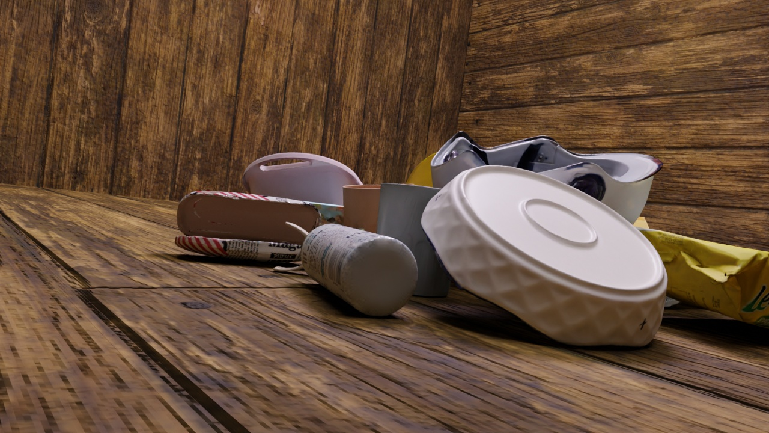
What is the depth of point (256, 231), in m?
0.576
